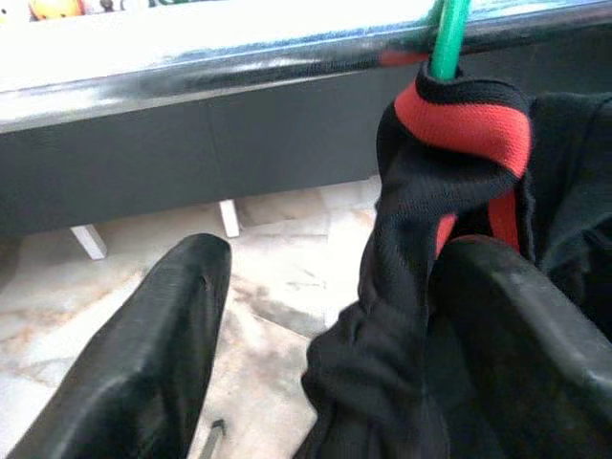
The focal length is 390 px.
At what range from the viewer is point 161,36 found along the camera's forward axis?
9.2cm

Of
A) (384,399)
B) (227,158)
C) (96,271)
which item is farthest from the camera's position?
(96,271)

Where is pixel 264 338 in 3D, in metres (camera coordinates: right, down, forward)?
(-0.107, 0.257, 0.893)

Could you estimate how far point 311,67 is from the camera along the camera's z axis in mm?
99

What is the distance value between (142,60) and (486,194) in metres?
0.086

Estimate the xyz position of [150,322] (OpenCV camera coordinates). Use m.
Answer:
(-0.025, 0.015, 0.061)

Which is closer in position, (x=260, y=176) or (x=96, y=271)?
(x=260, y=176)

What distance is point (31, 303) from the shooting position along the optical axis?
979 mm

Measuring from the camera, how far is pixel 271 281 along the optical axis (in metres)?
1.001

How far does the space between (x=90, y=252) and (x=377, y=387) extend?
3.799ft

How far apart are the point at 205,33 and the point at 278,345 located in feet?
2.790

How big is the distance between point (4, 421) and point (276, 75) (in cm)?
101.6

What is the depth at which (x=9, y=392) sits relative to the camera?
0.824 metres

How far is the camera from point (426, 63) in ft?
0.274

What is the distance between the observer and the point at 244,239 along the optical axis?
109.9 centimetres

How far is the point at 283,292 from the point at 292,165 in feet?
1.044

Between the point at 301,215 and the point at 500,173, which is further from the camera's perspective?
the point at 301,215

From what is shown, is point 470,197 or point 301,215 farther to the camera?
point 301,215

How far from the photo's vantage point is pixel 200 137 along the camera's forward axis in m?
0.797

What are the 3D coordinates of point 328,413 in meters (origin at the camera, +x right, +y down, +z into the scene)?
(0.004, 0.040, 0.083)

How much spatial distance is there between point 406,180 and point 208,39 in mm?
59

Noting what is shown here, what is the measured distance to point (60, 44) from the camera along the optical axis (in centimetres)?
9.4

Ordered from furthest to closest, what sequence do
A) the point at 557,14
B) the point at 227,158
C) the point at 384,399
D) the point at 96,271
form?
the point at 96,271 > the point at 227,158 > the point at 557,14 > the point at 384,399
